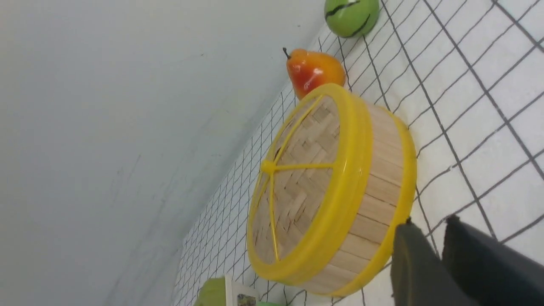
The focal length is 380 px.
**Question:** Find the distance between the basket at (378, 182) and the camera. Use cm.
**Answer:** 33.9

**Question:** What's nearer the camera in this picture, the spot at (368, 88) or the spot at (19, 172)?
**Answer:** spot at (368, 88)

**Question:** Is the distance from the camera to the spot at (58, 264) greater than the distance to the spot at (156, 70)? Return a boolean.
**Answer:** true

